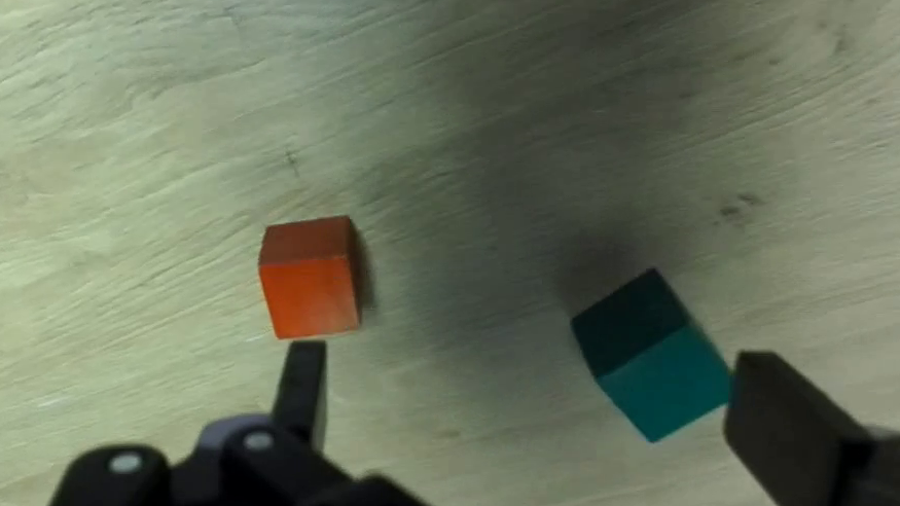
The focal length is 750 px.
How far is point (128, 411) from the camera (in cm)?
39.8
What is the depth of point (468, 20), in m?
0.30
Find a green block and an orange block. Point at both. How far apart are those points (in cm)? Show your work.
Green block: at (656, 364), depth ≈ 32.7 cm
Orange block: at (309, 248), depth ≈ 32.3 cm
Gap across the image ≈ 15.8 cm
Depth gap = 32.7 − 32.3 = 0.4 cm
Distance = √(gap across the image² + depth gap²) = √(15.8² + 0.4²) = 15.8 cm
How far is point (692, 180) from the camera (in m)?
0.34
